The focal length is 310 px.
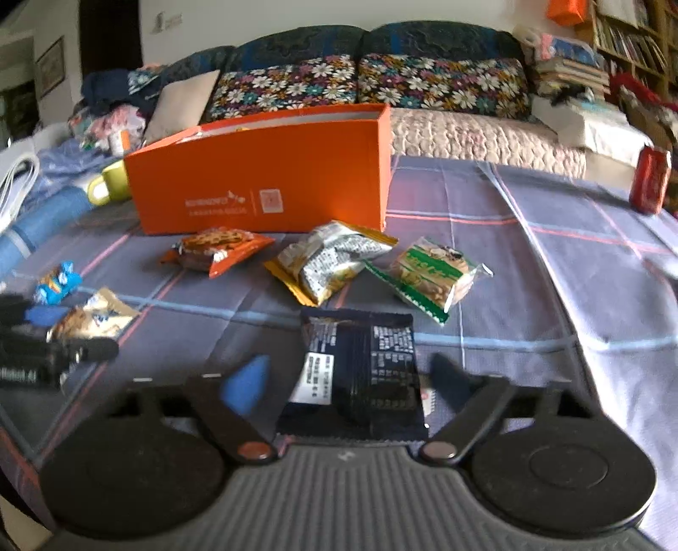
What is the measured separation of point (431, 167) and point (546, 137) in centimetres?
63.2

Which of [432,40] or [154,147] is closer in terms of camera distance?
[154,147]

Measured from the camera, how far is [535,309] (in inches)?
7.57

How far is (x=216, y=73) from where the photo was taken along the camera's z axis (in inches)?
52.45

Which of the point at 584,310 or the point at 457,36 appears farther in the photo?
the point at 457,36

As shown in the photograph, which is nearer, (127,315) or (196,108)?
(127,315)

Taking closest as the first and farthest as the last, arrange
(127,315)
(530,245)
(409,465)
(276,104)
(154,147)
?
(409,465)
(127,315)
(530,245)
(154,147)
(276,104)

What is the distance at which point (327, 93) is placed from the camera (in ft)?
3.989

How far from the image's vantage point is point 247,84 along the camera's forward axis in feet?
4.174

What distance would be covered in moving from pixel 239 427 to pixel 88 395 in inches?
6.97

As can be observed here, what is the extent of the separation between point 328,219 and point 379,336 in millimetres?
164

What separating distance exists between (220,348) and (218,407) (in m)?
0.123

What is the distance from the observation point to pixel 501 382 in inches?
3.32

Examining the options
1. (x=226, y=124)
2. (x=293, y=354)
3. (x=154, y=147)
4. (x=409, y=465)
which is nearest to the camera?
(x=409, y=465)

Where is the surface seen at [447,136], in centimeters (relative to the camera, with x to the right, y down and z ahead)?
(27.5, -40.9, 79.3)

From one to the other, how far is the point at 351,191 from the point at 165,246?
0.210 metres

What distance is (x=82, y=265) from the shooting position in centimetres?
29.1

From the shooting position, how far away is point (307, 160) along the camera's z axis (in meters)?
0.250

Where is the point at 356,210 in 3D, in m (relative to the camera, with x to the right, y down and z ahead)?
(0.006, -0.062, 0.273)

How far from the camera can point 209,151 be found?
25.5cm

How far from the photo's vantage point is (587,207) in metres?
0.341

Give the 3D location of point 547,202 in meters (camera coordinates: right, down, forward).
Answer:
(0.259, -0.104, 0.348)

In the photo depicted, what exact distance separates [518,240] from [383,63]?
131.4 cm
